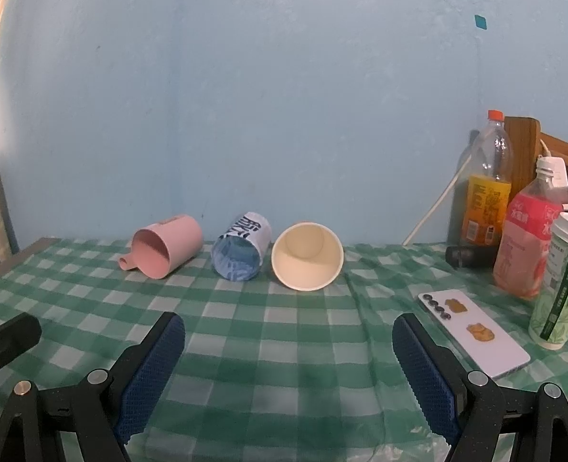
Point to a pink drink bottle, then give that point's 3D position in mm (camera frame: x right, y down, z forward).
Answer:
(524,240), at (322, 10, 299)

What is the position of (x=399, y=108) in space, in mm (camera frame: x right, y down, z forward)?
(200, -216, 456)

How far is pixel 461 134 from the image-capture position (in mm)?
466

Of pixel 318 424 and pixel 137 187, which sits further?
pixel 137 187

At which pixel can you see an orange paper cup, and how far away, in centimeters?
[307,257], 42.6 centimeters

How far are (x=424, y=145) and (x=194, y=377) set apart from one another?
504mm

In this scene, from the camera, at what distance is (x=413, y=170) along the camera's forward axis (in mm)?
491

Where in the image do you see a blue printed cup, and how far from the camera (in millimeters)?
(242,254), 387 millimeters

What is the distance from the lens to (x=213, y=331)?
0.286 meters

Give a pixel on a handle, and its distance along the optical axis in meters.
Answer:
[127,262], 0.396 meters

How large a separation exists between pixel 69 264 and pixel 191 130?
0.315 m

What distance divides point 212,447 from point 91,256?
424mm

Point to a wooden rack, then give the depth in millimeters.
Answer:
[524,137], 374 millimeters

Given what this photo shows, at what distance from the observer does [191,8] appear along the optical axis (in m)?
0.396

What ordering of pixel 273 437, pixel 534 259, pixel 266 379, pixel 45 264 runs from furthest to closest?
pixel 45 264 > pixel 534 259 > pixel 266 379 > pixel 273 437

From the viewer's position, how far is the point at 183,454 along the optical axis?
0.149m

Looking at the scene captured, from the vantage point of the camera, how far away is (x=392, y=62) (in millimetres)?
430

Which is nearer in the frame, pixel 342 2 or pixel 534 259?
pixel 534 259

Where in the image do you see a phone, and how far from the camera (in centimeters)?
(474, 333), 25.9 centimeters

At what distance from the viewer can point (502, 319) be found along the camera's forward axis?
0.920 ft

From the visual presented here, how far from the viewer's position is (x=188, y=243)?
41.0 cm

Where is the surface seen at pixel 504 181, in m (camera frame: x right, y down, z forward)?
(0.386, -0.091, 0.406)

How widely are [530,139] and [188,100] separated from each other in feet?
1.981
